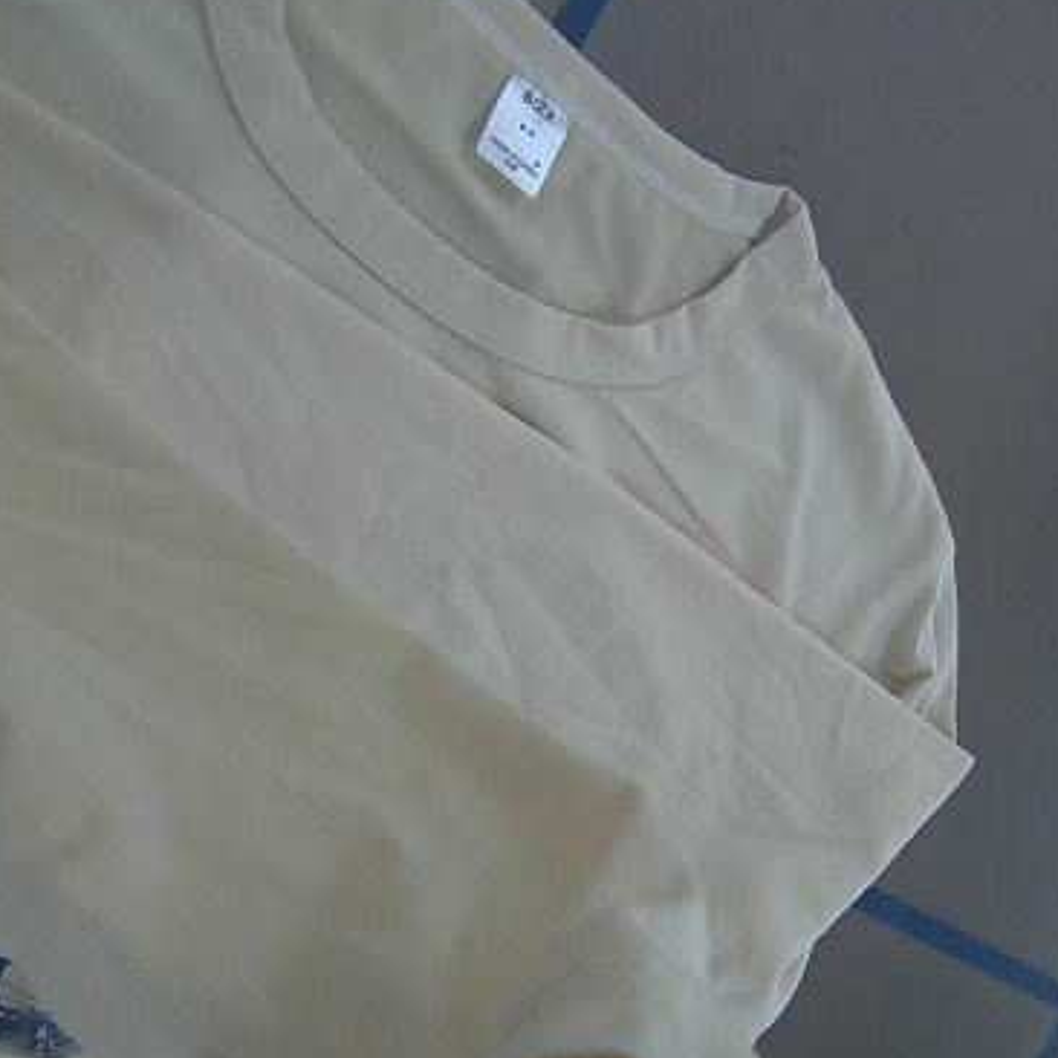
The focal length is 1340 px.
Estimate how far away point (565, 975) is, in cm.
18.9
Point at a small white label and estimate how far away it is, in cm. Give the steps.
Position in the image: (521, 137)
Opposite edges: (490, 118), (558, 152)
Span in pixels = √((558 − 490)² + (152 − 118)²) = 76 px
Physical span ≈ 1.9 cm
Depth = focal length × physical span ÷ span in pixels = 1340 × 1.9 ÷ 76 = 33.5 cm
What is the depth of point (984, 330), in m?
0.463
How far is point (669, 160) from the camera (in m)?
0.376
